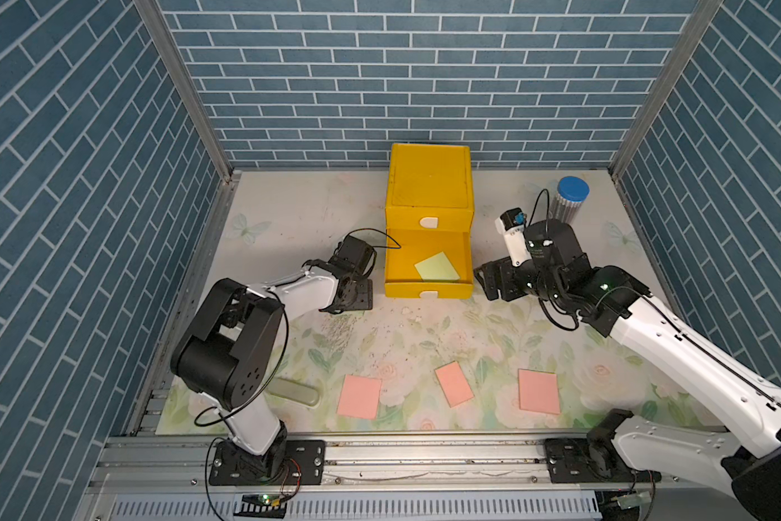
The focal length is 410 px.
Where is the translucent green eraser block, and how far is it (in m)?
(308, 395), 0.800 m
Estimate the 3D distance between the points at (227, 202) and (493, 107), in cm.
79.8
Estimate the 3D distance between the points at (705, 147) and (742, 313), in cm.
35.8
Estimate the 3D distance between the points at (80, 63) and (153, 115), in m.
0.223
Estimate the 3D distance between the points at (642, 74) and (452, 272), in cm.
69.3
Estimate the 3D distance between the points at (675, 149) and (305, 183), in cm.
98.7
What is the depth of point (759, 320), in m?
0.771
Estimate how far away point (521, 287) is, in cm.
67.5
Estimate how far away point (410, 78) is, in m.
1.034
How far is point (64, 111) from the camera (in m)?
0.680
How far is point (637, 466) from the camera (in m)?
0.618
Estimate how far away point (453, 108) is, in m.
1.107
